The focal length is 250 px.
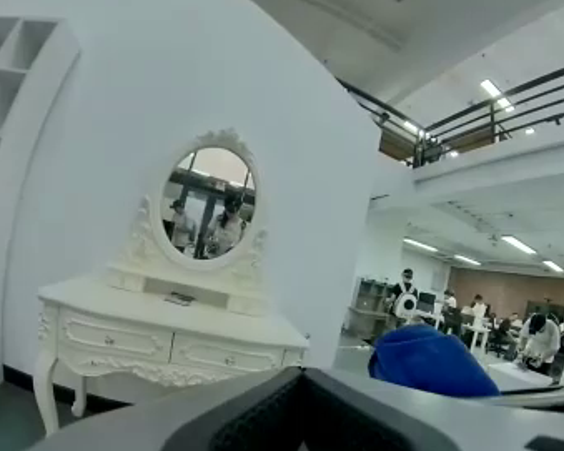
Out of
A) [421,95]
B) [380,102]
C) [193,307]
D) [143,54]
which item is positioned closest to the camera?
[193,307]

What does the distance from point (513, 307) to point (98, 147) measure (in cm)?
780.1

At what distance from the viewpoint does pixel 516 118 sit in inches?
94.63

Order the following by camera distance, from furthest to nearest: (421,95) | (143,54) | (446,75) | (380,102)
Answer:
(421,95) → (446,75) → (380,102) → (143,54)

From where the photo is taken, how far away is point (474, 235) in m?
4.368

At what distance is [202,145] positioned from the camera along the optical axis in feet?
3.952

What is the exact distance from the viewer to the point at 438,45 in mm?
3625

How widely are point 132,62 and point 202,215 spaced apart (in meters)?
0.923

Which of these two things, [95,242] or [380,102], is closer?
[95,242]

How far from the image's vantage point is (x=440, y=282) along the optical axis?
18.209 feet

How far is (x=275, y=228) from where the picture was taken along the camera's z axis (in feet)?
4.269

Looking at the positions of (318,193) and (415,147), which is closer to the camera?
(318,193)

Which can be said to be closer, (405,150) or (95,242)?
(95,242)

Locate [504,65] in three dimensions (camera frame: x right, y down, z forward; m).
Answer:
(4.014, -3.086, 3.283)

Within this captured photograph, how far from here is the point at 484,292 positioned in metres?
5.208

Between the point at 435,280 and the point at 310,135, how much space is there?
5775 mm

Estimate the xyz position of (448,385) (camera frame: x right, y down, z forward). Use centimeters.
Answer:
(11.6, 11.2, 13.5)

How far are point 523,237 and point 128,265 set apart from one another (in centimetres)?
599.2

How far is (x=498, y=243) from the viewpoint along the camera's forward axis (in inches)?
172.52

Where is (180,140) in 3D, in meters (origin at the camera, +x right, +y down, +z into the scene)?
(-0.500, -0.422, 1.193)

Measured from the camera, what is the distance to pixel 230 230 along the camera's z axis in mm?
1266

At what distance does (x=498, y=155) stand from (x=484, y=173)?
291 mm

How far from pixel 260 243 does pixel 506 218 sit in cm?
495.9
